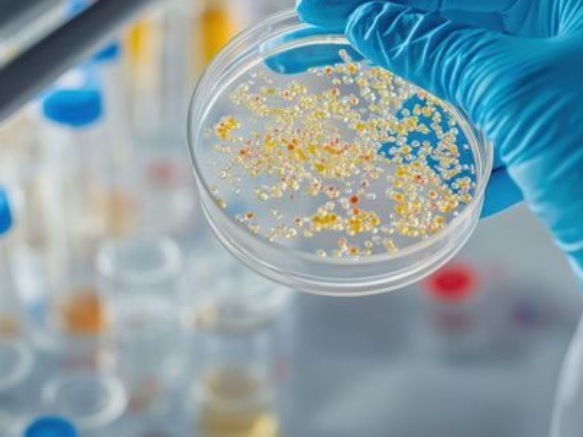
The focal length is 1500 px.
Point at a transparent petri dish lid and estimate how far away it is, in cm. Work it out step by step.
Pixel: (330, 164)
Edges: (197, 86), (463, 242)
Apparent span = √((463 - 197)² + (242 - 86)²) = 308 px
True span ≈ 9.4 cm
Distance from the camera = focal length × true span / apparent span = 1500 × 9.4 / 308 = 45.8 cm
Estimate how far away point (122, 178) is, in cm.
60.7
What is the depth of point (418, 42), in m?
0.417
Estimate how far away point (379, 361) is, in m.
0.595
